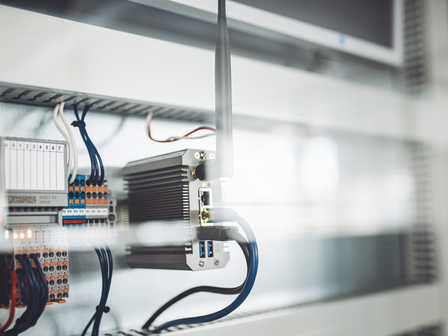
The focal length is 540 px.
So how far away from us is the spot at (289, 80) in this picture (m)?
0.576 m.
If I'm looking through this camera, how far away is the black cable at (205, 287) (m)?
0.461 m.
What distance is the red wire at (9, 315) from the camera at (m)?
0.398 m.
